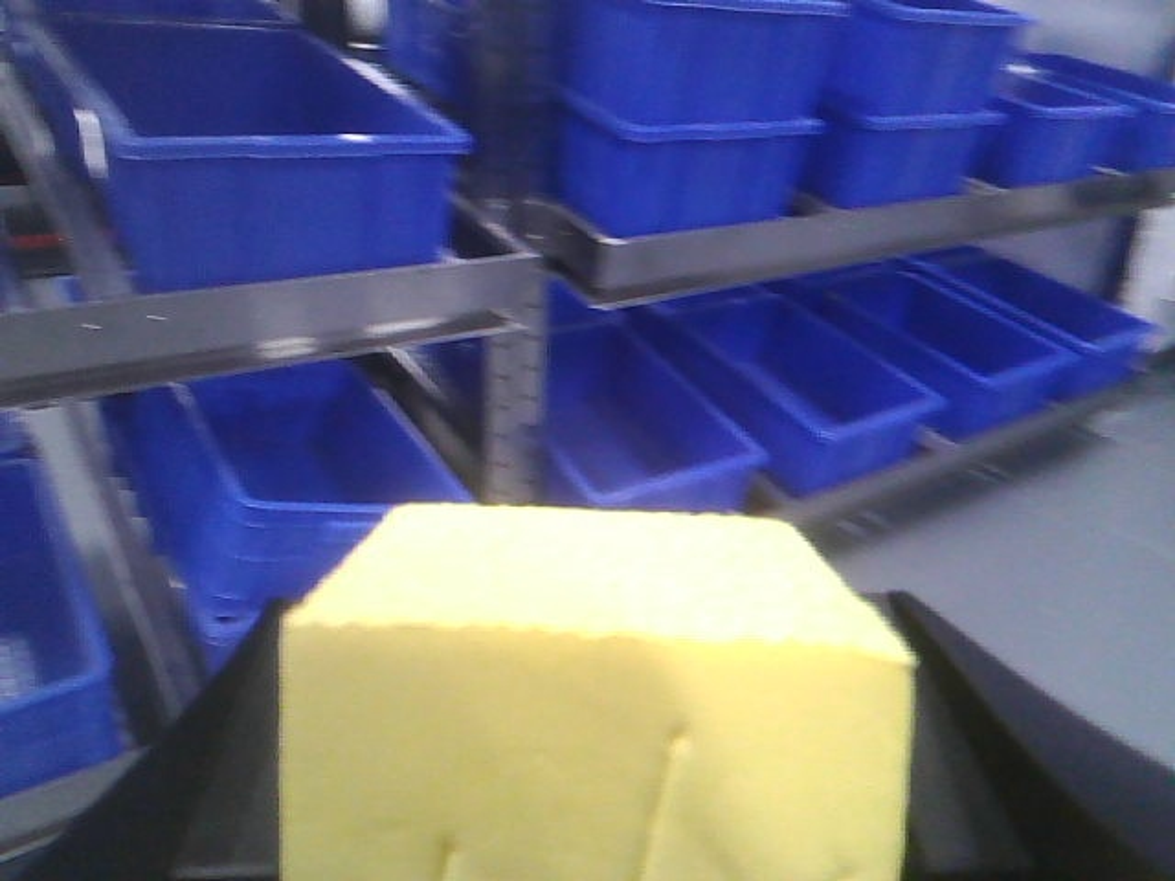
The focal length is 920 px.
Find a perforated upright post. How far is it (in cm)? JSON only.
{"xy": [505, 368], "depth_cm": 120.6}
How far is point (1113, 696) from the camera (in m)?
1.77
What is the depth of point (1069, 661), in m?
1.86
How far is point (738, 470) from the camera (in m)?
1.61
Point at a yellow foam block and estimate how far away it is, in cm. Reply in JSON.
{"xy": [597, 718], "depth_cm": 8.0}
